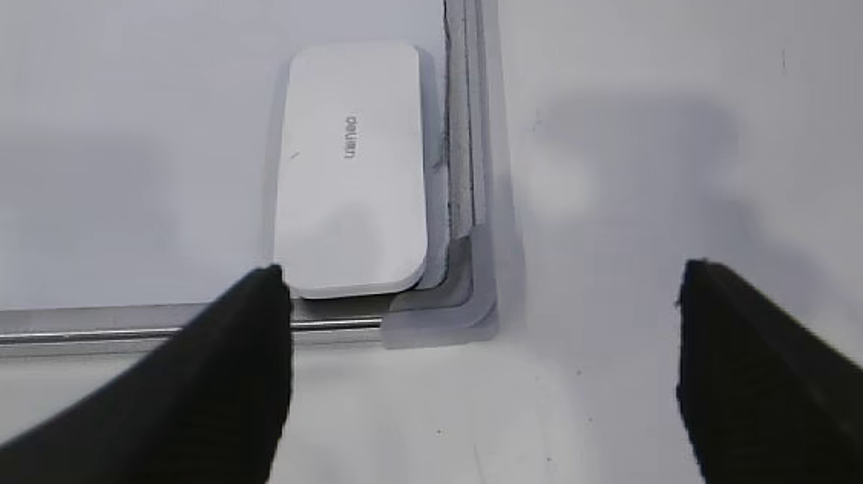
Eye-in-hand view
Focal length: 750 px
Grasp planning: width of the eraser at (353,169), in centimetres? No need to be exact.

~6 cm

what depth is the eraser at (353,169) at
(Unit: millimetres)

~327 mm

